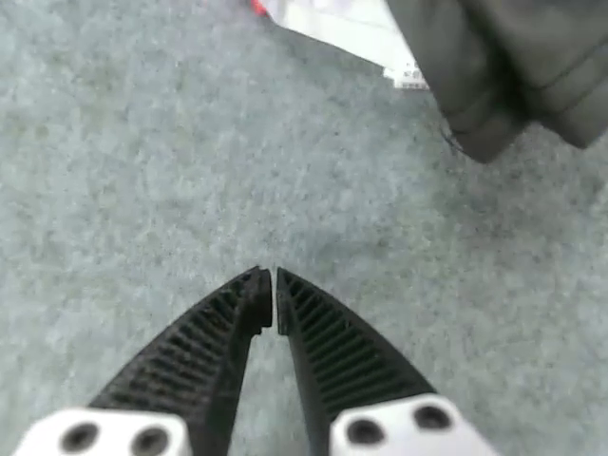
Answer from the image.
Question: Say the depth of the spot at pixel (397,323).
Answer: Approx. 16.1cm.

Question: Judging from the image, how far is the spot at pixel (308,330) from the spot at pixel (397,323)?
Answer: Approx. 6.7cm.

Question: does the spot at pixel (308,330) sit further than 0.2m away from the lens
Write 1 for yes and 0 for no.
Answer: 0

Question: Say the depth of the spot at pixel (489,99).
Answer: Approx. 10.3cm.

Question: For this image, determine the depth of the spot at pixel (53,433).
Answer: Approx. 7.1cm.

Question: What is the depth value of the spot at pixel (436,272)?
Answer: Approx. 16.4cm.

